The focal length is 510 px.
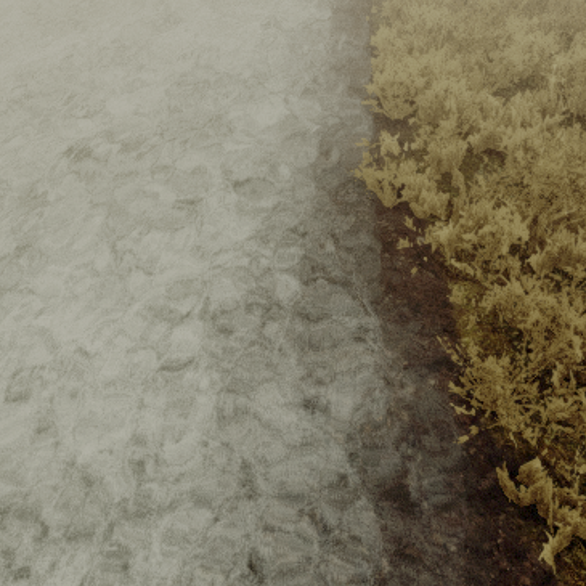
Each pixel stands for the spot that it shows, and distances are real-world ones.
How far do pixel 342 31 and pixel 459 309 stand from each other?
4673 mm

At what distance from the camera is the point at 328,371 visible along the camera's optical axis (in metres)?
3.79

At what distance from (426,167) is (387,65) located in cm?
134

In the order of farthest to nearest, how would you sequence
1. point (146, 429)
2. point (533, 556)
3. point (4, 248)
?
point (4, 248) > point (146, 429) > point (533, 556)

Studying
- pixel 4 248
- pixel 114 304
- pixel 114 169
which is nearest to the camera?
pixel 114 304

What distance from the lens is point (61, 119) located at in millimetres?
6117

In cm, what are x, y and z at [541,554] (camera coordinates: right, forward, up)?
(114, 284, -120)

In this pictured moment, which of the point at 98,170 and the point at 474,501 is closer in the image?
the point at 474,501

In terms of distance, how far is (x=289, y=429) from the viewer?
141 inches

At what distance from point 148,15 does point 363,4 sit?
3.55m

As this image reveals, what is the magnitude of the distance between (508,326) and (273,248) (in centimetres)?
187

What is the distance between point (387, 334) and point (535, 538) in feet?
4.50

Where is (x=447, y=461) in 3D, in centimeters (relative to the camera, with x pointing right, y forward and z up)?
(87, 335, -95)

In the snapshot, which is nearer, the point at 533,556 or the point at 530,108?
the point at 533,556

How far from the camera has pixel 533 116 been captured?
4750 mm

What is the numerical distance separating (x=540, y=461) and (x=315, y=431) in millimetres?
1246

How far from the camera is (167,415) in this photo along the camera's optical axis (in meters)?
3.73

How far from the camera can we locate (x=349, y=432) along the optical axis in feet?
11.6

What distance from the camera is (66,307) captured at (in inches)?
170

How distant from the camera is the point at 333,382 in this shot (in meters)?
3.74

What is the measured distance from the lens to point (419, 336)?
3848mm

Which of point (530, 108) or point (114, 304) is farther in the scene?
point (530, 108)

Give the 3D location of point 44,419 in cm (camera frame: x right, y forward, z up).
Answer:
(-184, 374, -92)
